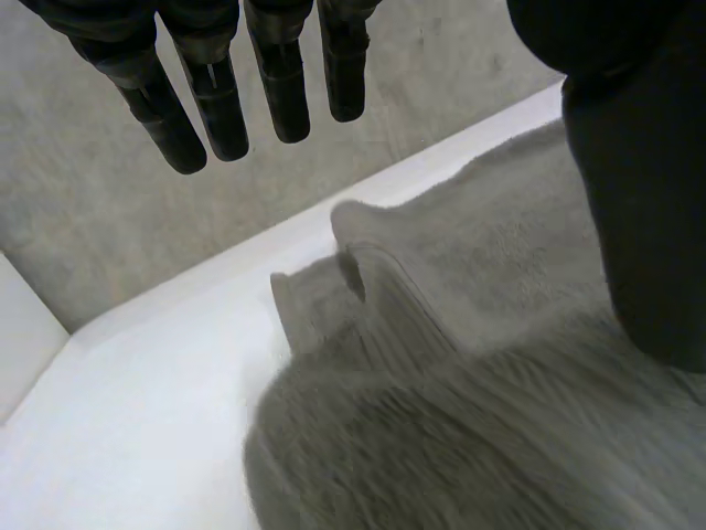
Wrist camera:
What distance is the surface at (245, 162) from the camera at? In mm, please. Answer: around 639 mm
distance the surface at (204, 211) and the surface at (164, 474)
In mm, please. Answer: around 464 mm
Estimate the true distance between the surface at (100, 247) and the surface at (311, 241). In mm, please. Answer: around 325 mm
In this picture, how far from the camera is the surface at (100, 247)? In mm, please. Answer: around 614 mm
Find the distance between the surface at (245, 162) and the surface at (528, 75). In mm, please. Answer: around 496 mm
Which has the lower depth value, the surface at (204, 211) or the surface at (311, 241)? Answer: the surface at (311, 241)
